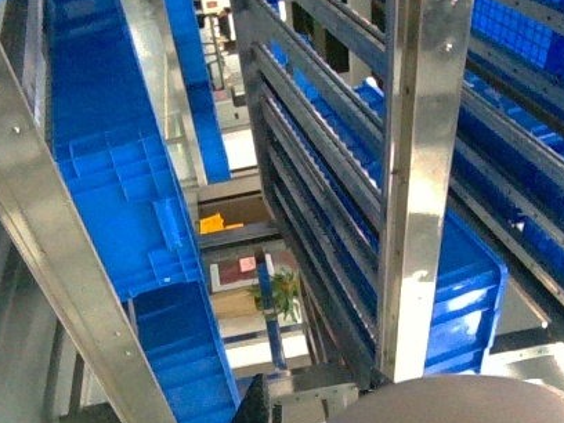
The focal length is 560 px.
The point at (361, 282) sits 54 in from the camera.
Of the point at (284, 101) and the point at (362, 129), the camera is farther from the point at (284, 101).
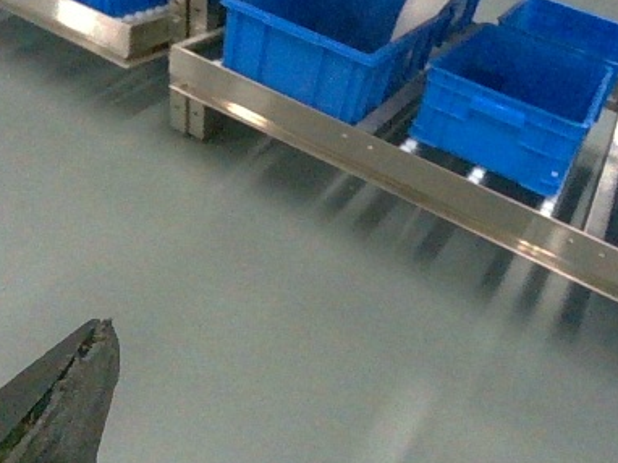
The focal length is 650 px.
The point at (16, 413) sits 3 in from the camera.
Of the point at (288, 0) and the point at (435, 109), the camera is farther from the point at (288, 0).
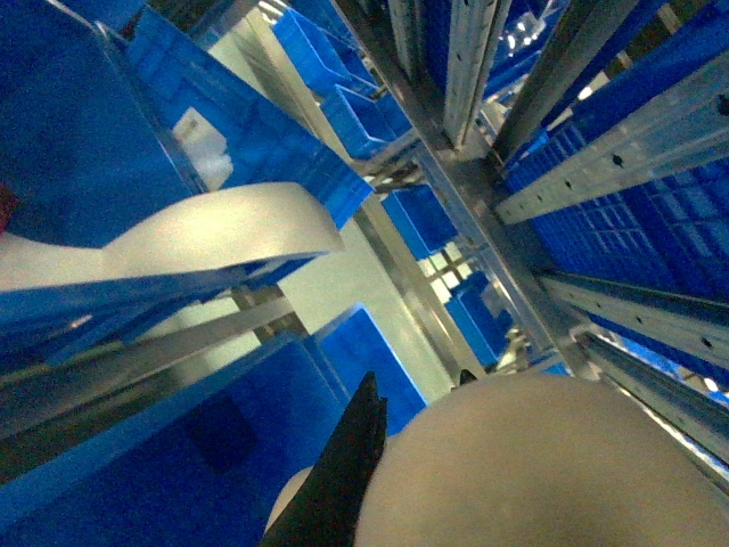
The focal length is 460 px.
The point at (305, 174) sits 24 in from the camera.
Of the point at (269, 163) and the point at (453, 433), the camera is farther from the point at (269, 163).
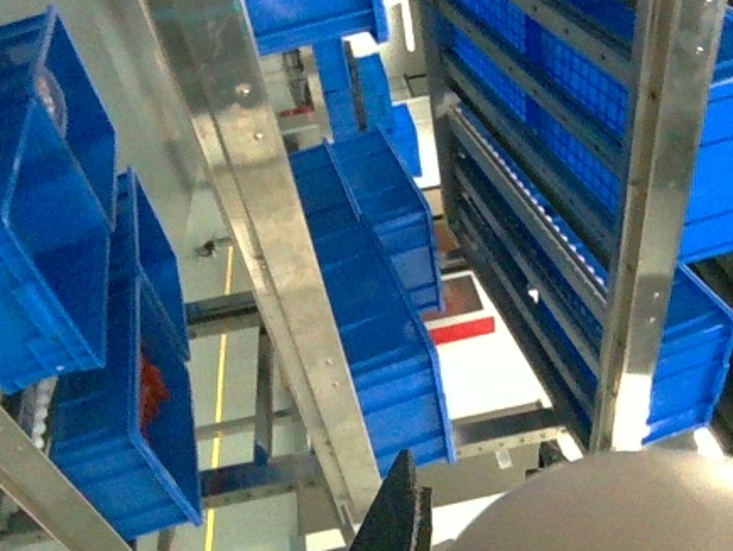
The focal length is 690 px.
The point at (662, 463) sits 3 in from the camera.
Of the point at (306, 316) and the point at (215, 49), the camera is farther from the point at (306, 316).
